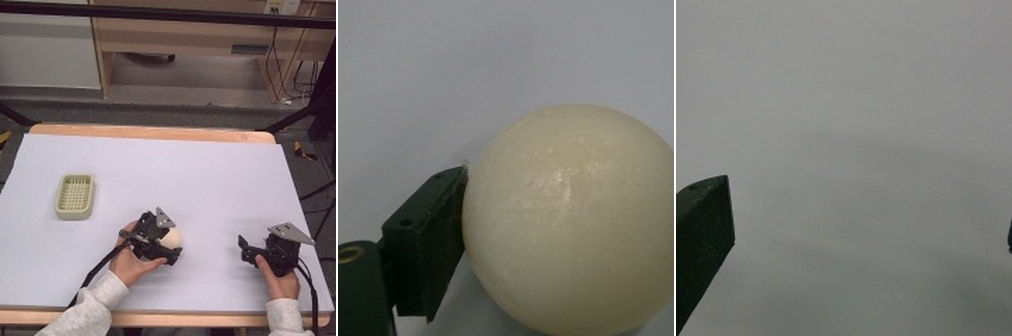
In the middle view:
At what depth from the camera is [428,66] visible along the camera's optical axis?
14.5 cm

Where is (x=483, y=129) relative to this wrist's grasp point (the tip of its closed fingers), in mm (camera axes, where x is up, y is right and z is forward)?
(24, -33, 18)

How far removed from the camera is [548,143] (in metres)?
0.08

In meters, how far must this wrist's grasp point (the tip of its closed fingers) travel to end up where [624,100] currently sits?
0.05

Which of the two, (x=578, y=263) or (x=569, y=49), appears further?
(x=569, y=49)

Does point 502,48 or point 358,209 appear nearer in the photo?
point 358,209

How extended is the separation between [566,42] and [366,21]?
0.10m

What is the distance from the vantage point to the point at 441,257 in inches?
3.02

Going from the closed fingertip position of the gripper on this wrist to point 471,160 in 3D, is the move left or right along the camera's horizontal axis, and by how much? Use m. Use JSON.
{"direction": "left", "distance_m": 0.037}

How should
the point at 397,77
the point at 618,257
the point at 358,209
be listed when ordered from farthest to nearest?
the point at 397,77 > the point at 358,209 > the point at 618,257

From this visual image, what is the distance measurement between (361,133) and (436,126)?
0.03 meters

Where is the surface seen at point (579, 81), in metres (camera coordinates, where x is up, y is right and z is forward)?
(0.039, 0.033, 0.134)

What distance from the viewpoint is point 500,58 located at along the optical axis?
5.64 inches

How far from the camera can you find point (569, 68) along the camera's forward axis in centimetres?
13.8

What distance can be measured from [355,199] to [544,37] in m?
0.11

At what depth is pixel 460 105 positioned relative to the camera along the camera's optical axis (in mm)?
135

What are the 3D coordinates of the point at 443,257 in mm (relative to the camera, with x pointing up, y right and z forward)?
(-22, -15, 78)

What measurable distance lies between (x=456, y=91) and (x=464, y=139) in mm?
25

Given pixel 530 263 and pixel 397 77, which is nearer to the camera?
pixel 530 263

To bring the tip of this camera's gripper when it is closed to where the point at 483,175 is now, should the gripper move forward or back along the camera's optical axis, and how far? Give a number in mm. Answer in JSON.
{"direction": "back", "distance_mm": 29}

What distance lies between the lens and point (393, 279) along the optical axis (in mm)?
70

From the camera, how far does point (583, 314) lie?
6.6 cm

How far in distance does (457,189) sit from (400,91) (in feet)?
0.25

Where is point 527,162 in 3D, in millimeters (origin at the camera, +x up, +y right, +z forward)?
(1, 6, 77)

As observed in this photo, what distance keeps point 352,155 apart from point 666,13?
6.35 inches

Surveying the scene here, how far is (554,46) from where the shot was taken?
0.14 meters

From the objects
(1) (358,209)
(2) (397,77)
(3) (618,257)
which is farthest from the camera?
(2) (397,77)
